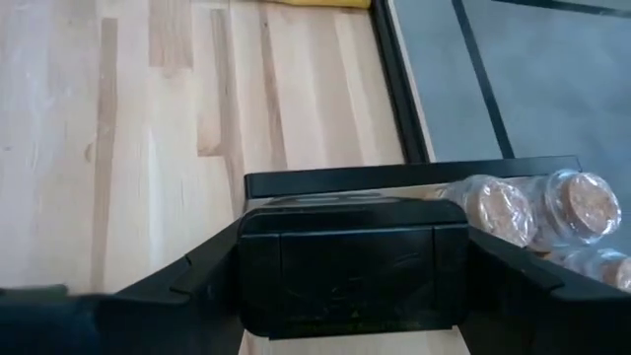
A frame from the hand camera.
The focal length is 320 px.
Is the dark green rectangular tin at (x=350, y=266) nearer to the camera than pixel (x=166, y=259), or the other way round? The dark green rectangular tin at (x=350, y=266).
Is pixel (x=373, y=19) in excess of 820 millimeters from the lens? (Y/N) N.
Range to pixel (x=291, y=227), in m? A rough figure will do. Around 0.08 meters.
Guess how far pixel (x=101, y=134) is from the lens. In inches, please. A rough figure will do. Around 12 inches.
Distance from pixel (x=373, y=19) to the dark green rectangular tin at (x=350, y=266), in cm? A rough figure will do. Around 43 centimeters.
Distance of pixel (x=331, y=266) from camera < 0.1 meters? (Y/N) Y.
